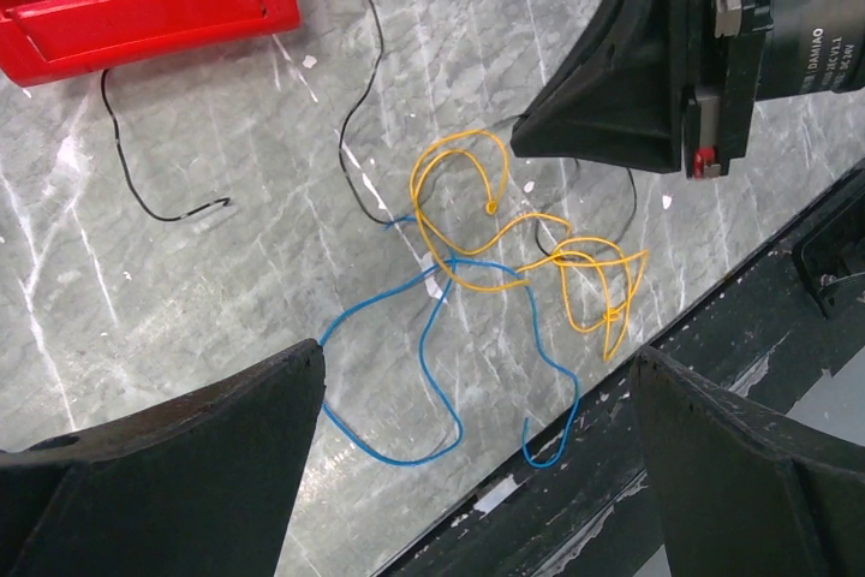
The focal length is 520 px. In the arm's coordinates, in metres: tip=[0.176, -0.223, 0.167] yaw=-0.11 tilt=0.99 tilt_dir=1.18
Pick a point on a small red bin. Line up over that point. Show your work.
Small red bin: pixel (59, 39)
Where the gripper would land: (382, 332)
Offset right in the image ≈ -0.139 m
Offset up in the image ≈ 0.119 m
Image right, in the arm's axes = (cos(yaw), sin(yaw)) = (cos(-0.11), sin(-0.11)) = (0.994, -0.110)
Image up, in the arm's axes = (-sin(yaw), cos(yaw)) = (0.110, 0.994)
Move = offset right × image right + offset up × image up = -0.139 × (0.994, -0.110) + 0.119 × (0.110, 0.994) = (-0.125, 0.134) m
Target = tip + move = (0.176, -0.223) + (-0.125, 0.134) = (0.051, -0.089) m
Distance to move = √((-0.125)² + 0.134²) = 0.183 m
Already lined up (within 0.02 m)? 0.183 ≥ 0.02, so no
